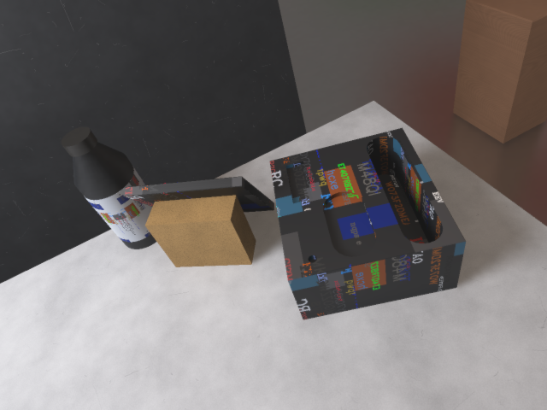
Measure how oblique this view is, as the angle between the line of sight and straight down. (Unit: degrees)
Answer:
44
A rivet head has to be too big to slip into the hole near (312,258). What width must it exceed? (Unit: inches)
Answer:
0.3
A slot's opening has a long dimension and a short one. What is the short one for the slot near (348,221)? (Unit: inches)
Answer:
1.4
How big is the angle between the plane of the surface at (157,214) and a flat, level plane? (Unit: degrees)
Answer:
0
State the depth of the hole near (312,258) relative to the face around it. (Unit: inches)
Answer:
0.2
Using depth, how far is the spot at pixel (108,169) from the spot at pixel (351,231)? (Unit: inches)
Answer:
9.7
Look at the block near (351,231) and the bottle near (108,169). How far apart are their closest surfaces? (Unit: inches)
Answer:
5.7
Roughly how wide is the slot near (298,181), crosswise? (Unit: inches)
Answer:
0.7
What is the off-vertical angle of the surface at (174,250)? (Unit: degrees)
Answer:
0
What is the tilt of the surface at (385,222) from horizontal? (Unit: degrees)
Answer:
0
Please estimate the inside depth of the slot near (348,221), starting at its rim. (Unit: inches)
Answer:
0.2
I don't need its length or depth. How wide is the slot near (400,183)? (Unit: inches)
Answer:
1.2
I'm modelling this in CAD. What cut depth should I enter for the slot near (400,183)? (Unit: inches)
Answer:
2.1
